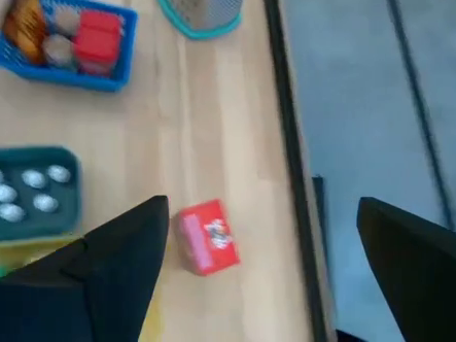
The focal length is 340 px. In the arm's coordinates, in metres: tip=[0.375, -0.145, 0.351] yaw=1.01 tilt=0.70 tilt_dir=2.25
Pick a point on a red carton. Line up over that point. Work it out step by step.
Red carton: pixel (208, 243)
Going straight down, the gripper lands at: (169, 246)
Offset right in the image: about 0.030 m
Offset up in the image: about 0.000 m
Image right, in the arm's axes = (cos(yaw), sin(yaw)) = (cos(1.01), sin(1.01)) = (0.532, 0.847)
Image up, in the arm's axes = (-sin(yaw), cos(yaw)) = (-0.847, 0.532)
Move = offset right * image right + offset up * image up = 0.030 * (0.532, 0.847) + 0.000 * (-0.847, 0.532) = (0.016, 0.025) m
New position = tip + move = (0.375, -0.145) + (0.016, 0.025) = (0.391, -0.120) m
Distance to move = sqrt(0.016^2 + 0.025^2) = 0.030 m
Already lined up (within 0.02 m)? 0.030 >= 0.02, so no
